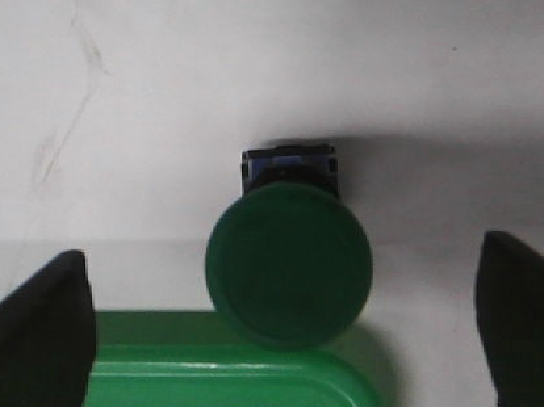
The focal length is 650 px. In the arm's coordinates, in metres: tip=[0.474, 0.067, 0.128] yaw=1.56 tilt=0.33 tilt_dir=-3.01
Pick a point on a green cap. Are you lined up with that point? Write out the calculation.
Green cap: pixel (289, 263)
Where the gripper would land: (298, 250)
Error right in the image ≈ -0.002 m
Error up in the image ≈ -0.003 m
Image right, in the arm's axes = (cos(yaw), sin(yaw)) = (cos(1.56), sin(1.56)) = (0.011, 1.000)
Image up, in the arm's axes = (-sin(yaw), cos(yaw)) = (-1.000, 0.011)
Move = error right × image right + error up × image up = -0.002 × (0.011, 1.000) + (-0.003) × (-1.000, 0.011) = (0.003, -0.002) m
Goal = tip + move = (0.474, 0.067) + (0.003, -0.002) = (0.477, 0.065) m
Length of the move = √(0.003² + (-0.002)²) = 0.004 m
Lined up (within 0.02 m)? 0.004 < 0.02, so yes
